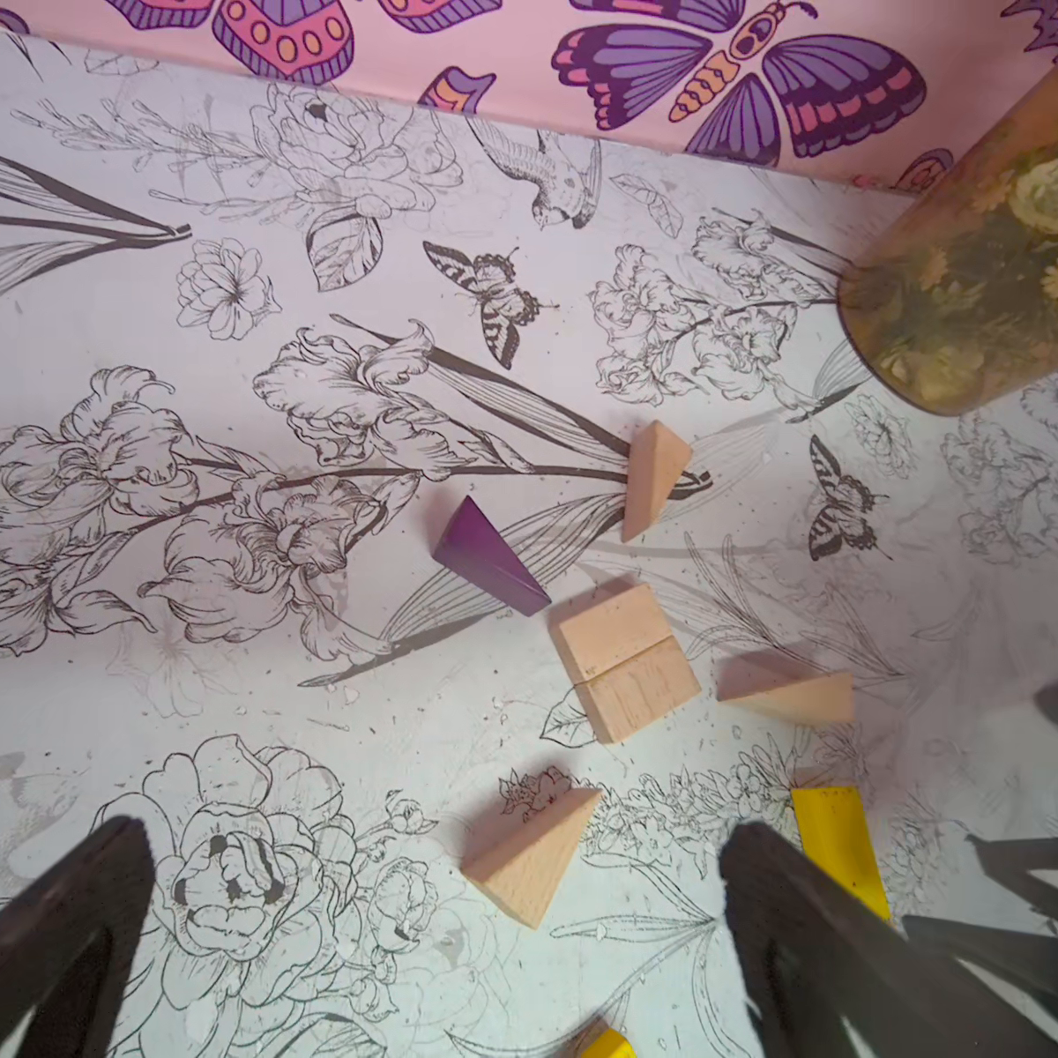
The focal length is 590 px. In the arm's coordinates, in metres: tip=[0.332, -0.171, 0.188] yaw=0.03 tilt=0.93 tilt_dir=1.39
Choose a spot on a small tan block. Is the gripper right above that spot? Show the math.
Small tan block: at (647, 685)
Where the gripper would land: (326, 829)
Gap right in the image ~ 0.153 m
Gap up in the image ~ 0.059 m
Image right, in the arm's axes = (cos(yaw), sin(yaw)) = (cos(0.03), sin(0.03)) = (1.000, 0.030)
Image up, in the arm's axes = (-sin(yaw), cos(yaw)) = (-0.030, 1.000)
Move = gap right * image right + gap up * image up = 0.153 * (1.000, 0.030) + 0.059 * (-0.030, 1.000) = (0.151, 0.064) m
Goal = tip + move = (0.332, -0.171) + (0.151, 0.064) = (0.483, -0.107) m
Distance to move = sqrt(0.151**2 + 0.064**2) = 0.164 m
Lined up (within 0.02 m)? 0.164 >= 0.02, so no
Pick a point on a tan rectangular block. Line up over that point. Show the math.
Tan rectangular block: at (618, 629)
Where the gripper would land: (326, 829)
Gap right in the image ~ 0.140 m
Gap up in the image ~ 0.085 m
Image right, in the arm's axes = (cos(yaw), sin(yaw)) = (cos(0.03), sin(0.03)) = (1.000, 0.030)
Image up, in the arm's axes = (-sin(yaw), cos(yaw)) = (-0.030, 1.000)
Move = gap right * image right + gap up * image up = 0.140 * (1.000, 0.030) + 0.085 * (-0.030, 1.000) = (0.137, 0.089) m
Goal = tip + move = (0.332, -0.171) + (0.137, 0.089) = (0.469, -0.082) m
Distance to move = sqrt(0.137**2 + 0.089**2) = 0.163 m
Already lined up (within 0.02 m)? 0.163 >= 0.02, so no
